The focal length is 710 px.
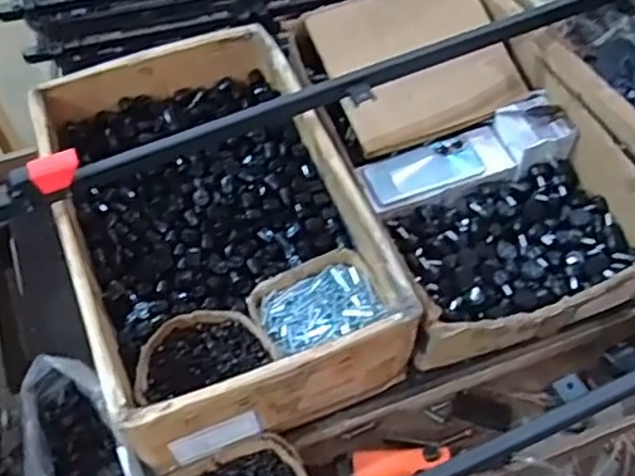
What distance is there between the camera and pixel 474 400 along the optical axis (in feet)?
3.082

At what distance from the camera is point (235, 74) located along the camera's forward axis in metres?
1.108

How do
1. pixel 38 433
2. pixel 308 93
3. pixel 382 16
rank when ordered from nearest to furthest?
pixel 38 433 < pixel 308 93 < pixel 382 16

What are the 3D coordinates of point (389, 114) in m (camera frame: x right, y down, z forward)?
(0.102, -0.176, 1.019)

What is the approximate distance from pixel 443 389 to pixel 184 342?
0.341 metres

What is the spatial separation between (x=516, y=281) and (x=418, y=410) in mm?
215

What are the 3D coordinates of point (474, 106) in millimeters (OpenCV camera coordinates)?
(228, -192, 1044)

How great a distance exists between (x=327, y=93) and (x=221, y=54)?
0.784 feet

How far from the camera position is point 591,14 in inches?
43.13

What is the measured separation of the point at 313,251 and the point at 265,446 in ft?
0.844

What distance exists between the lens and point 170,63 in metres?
1.066

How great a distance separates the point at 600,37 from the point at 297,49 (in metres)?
0.445

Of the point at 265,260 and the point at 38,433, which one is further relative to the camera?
the point at 265,260

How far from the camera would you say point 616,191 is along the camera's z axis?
943 mm

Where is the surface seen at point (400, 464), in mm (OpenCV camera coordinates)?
(98, 269, 849)

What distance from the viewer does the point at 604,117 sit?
968mm

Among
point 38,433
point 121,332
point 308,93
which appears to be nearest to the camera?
point 38,433

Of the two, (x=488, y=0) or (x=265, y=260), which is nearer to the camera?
(x=265, y=260)

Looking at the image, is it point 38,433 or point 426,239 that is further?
point 426,239

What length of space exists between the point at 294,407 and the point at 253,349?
92mm

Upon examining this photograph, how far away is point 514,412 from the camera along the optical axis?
926 millimetres

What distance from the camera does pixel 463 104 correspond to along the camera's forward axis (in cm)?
104.5

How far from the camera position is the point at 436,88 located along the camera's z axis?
1.042 m
